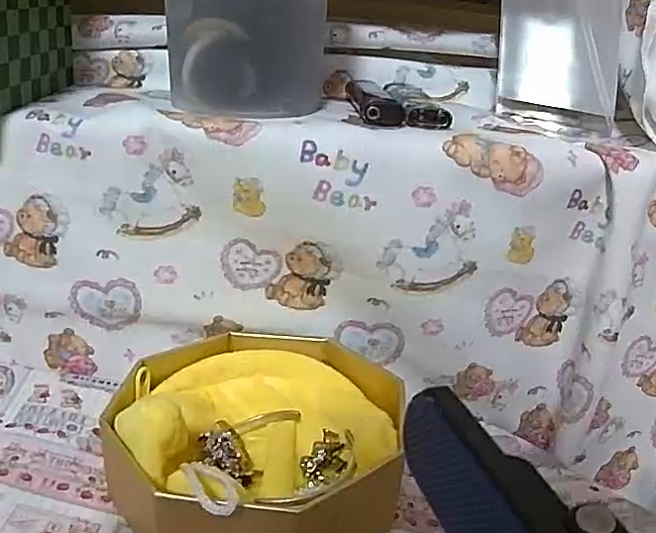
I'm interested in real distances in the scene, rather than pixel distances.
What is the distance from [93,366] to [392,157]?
0.187 meters

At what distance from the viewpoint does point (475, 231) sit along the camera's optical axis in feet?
0.895

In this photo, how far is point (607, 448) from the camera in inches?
13.15

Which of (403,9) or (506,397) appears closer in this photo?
(506,397)

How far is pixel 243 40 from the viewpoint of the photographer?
0.262m

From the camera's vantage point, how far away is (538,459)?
29.0 cm

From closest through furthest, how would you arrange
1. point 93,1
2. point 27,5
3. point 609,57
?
point 27,5, point 609,57, point 93,1

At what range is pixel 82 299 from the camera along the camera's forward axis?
0.281m

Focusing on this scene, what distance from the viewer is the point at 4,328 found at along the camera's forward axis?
0.955ft

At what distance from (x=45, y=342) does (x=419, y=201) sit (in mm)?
204

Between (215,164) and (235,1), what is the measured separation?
0.248 ft

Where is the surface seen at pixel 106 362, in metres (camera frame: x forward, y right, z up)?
(0.301, -0.114, -0.052)

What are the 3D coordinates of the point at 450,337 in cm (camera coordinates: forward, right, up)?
(29.3, 6.1, -3.4)

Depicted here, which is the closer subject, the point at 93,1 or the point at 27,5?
the point at 27,5

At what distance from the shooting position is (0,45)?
24.0cm

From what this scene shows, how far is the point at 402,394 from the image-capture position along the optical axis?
0.251 metres

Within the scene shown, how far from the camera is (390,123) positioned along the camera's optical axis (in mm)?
279

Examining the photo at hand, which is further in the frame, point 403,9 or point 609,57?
point 403,9

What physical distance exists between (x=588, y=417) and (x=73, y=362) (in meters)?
0.274

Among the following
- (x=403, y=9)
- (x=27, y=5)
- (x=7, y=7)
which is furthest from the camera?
(x=403, y=9)

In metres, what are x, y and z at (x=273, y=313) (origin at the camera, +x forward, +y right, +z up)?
(0.294, -0.026, -0.023)

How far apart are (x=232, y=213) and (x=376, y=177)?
67 millimetres

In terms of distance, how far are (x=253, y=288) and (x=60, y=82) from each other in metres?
0.174
